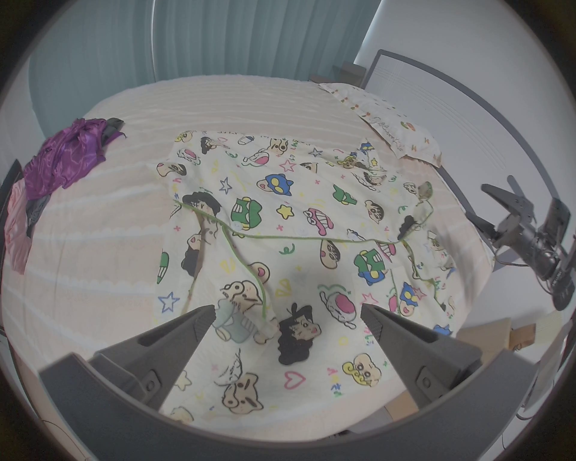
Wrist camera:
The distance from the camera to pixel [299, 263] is 7 inches.
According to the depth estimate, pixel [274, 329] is 6 inches from the camera.
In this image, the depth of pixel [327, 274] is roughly 7 inches.
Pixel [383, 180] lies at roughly 12 inches from the camera.
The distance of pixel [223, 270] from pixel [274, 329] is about 3 inches.
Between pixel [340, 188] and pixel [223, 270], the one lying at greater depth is pixel [340, 188].
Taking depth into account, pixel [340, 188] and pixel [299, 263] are 6 inches apart.
